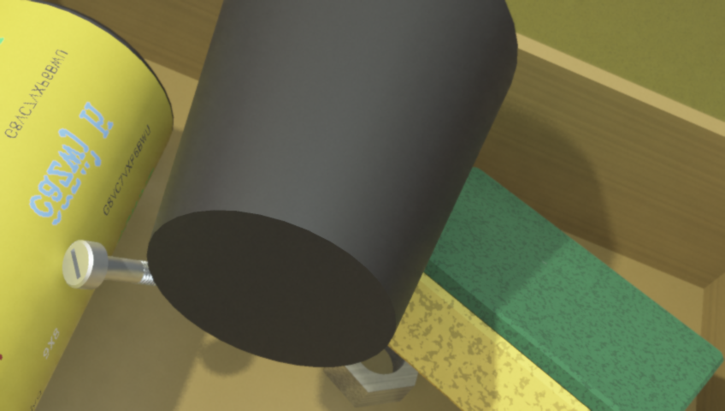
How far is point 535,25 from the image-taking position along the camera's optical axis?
1.553 m

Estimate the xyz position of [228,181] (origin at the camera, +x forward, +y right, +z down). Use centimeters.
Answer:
(19.6, -2.7, -0.5)

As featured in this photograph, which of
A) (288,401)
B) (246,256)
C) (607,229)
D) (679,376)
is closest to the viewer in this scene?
(246,256)

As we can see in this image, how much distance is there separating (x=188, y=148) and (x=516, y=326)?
9.8 centimetres

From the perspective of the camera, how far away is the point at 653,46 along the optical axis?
160.9cm

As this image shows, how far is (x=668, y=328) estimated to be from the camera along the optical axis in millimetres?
286

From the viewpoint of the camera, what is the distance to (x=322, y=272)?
200 mm

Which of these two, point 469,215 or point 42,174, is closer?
point 42,174

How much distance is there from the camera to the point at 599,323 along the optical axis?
27.2 centimetres

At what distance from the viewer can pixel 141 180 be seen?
26.9 centimetres

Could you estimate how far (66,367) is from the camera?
0.908 feet

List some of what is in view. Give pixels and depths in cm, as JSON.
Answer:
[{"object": "cup", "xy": [325, 168], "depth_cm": 19.7}]

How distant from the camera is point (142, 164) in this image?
0.267 metres

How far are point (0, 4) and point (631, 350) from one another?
192mm

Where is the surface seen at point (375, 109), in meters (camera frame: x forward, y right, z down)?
(0.207, 0.003, -0.020)

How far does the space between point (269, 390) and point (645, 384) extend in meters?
0.107

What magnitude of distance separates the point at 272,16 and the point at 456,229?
0.297 ft

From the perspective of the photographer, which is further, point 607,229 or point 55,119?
point 607,229
